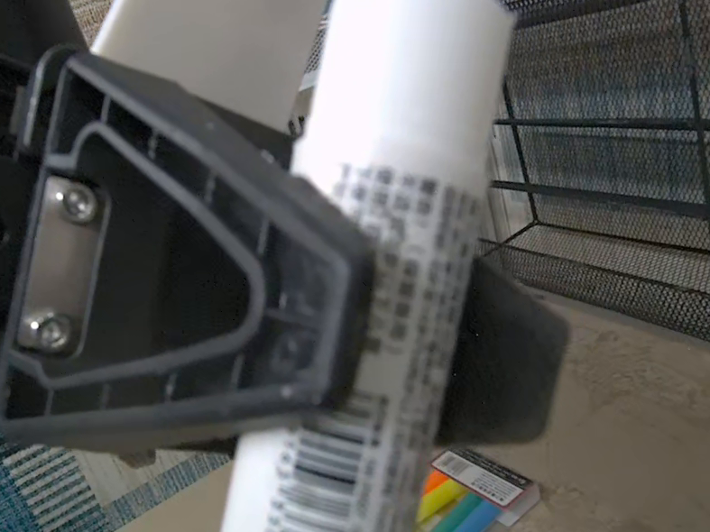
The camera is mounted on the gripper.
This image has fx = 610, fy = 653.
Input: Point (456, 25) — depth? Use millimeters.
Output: Close to 70 mm.
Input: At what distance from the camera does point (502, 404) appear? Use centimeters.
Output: Looks like 8.0 cm.
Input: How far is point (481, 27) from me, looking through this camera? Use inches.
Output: The depth is 2.8 in.
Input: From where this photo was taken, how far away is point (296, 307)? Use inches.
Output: About 2.5 in from the camera.
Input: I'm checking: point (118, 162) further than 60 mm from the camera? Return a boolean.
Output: true
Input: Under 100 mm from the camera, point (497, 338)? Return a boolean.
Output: true
